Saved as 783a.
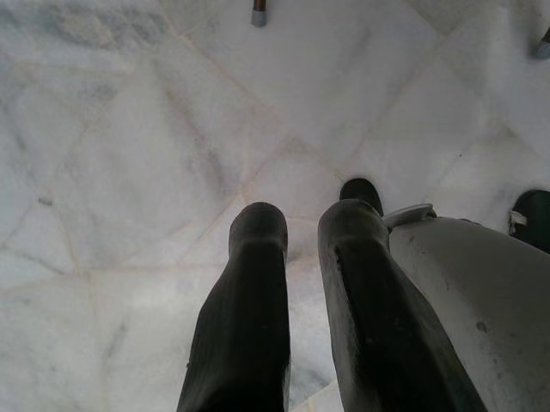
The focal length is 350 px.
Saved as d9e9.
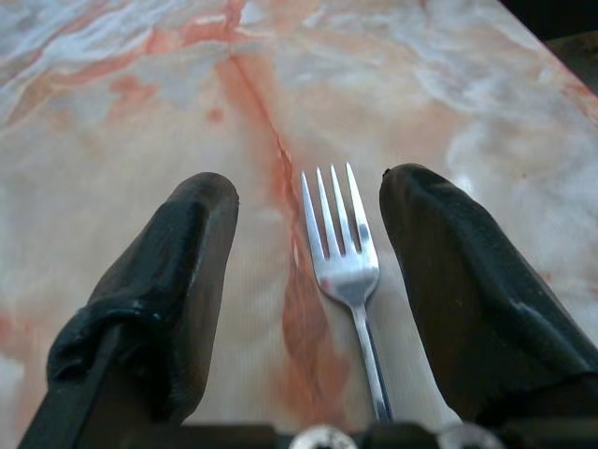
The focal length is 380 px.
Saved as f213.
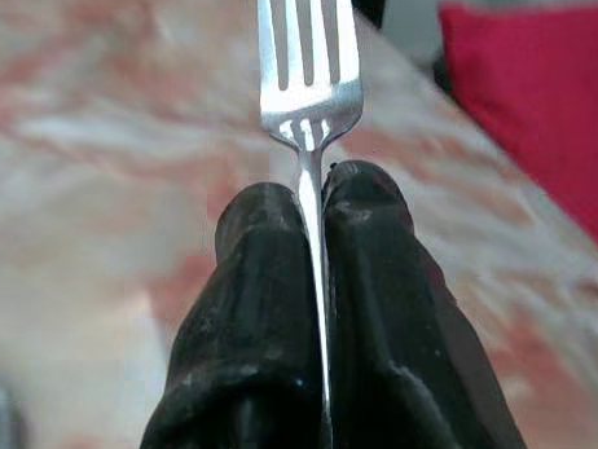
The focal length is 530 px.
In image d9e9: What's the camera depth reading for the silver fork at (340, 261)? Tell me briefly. Roughly 132 mm.
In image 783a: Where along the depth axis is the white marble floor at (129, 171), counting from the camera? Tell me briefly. Around 617 mm.
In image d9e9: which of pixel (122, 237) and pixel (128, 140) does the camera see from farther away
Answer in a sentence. Pixel (128, 140) lies farther out.
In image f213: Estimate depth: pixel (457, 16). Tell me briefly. Around 664 mm.
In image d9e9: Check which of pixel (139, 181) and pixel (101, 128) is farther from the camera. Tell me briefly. Farther: pixel (101, 128)
